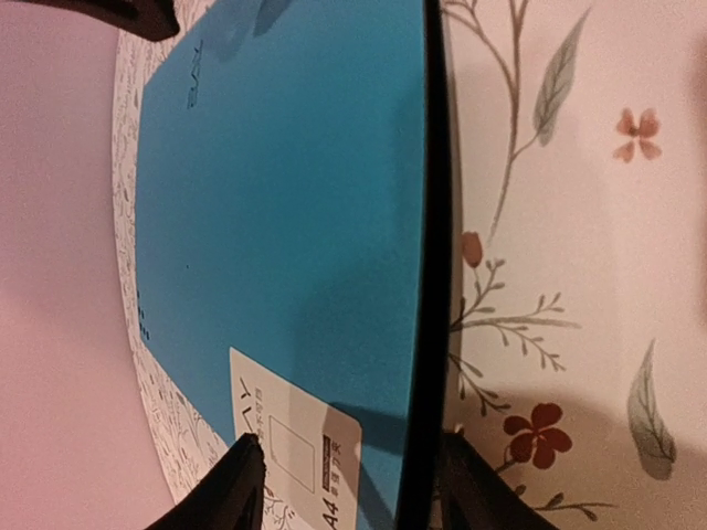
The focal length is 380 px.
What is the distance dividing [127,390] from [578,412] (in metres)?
0.635

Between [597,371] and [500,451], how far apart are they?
0.111ft

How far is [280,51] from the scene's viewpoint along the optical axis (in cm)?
12.2

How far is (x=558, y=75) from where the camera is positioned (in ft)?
0.205

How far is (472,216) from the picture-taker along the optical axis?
3.27 inches

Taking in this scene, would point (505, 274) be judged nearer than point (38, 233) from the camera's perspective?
Yes

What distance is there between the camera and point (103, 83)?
46.4 cm

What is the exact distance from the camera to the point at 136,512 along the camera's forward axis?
50.3cm

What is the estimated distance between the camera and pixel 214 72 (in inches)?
6.54

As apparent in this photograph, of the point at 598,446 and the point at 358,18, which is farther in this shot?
the point at 358,18

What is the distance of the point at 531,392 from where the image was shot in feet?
0.247

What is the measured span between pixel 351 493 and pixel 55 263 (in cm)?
55.6

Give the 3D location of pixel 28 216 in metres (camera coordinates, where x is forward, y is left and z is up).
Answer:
(0.406, 0.469, 0.062)

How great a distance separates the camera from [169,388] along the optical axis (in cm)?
33.9

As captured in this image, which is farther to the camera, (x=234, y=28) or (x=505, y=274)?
(x=234, y=28)

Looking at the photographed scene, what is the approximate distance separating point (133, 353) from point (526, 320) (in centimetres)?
58.7

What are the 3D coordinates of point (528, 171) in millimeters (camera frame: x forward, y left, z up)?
(71, -37, 18)

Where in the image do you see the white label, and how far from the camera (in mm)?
[293,447], 120 mm
